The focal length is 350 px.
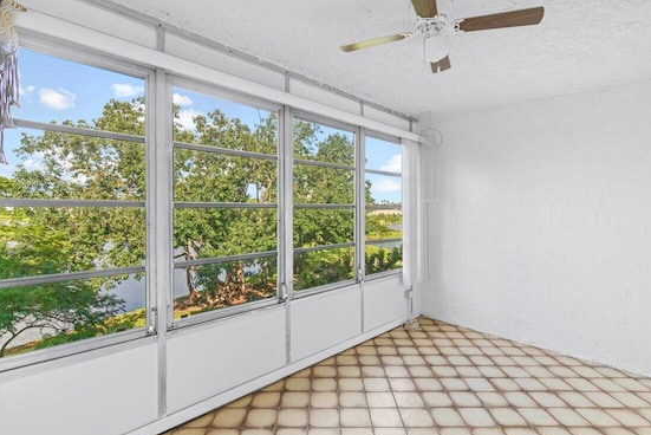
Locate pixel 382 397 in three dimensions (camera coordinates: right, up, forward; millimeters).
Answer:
(457, -1436, 2814)

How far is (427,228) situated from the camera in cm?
467

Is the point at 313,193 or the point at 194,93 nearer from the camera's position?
the point at 194,93

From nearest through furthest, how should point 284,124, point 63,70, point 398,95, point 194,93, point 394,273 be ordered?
1. point 63,70
2. point 194,93
3. point 284,124
4. point 398,95
5. point 394,273

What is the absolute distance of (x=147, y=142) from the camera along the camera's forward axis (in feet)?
7.60

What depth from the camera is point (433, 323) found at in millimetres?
4554

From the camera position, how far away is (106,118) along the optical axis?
2190 millimetres

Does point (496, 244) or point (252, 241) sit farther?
point (496, 244)

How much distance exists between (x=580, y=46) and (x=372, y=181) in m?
2.32

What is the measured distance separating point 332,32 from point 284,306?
7.39ft

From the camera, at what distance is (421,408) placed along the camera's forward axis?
2.67 metres

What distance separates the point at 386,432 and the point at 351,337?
1.43m

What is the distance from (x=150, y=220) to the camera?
2.34 m

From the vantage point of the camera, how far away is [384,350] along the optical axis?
147 inches

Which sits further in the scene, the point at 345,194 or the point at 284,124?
the point at 345,194

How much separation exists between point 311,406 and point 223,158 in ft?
6.65

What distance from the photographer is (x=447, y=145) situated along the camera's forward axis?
14.6 ft

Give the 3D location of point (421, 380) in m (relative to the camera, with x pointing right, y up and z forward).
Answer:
(0.85, -1.43, 3.09)

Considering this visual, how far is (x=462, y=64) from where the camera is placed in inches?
111

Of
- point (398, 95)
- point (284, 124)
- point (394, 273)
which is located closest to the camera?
point (284, 124)

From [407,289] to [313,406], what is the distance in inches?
86.1

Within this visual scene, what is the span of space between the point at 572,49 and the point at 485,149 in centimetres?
165

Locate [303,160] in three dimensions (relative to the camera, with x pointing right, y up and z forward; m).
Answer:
(-0.21, 0.56, 3.35)
